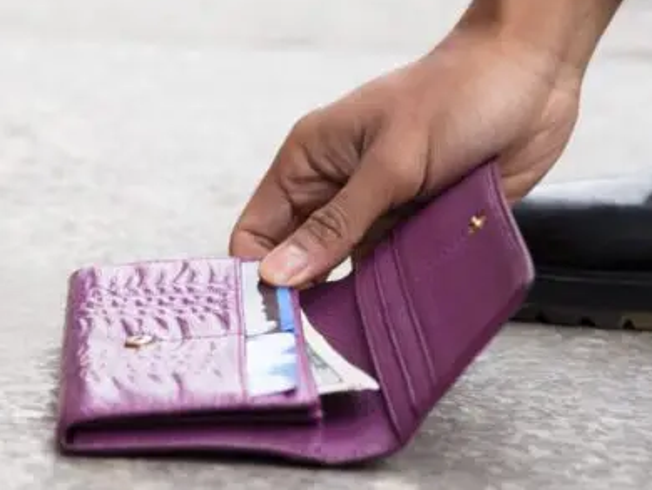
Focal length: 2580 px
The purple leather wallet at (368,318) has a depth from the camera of 0.96 m.
